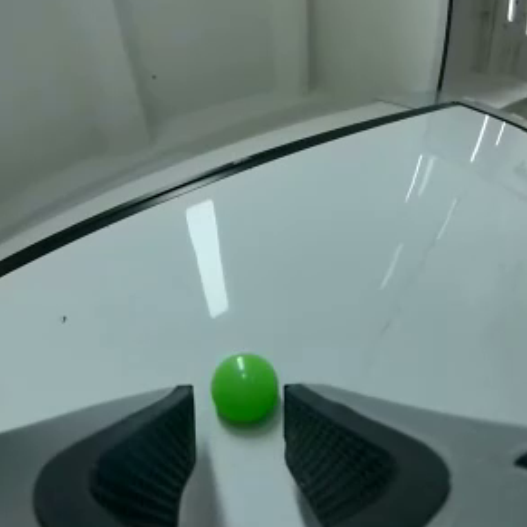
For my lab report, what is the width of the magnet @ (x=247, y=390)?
Around 3 cm
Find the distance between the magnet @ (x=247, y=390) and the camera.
Around 11 cm
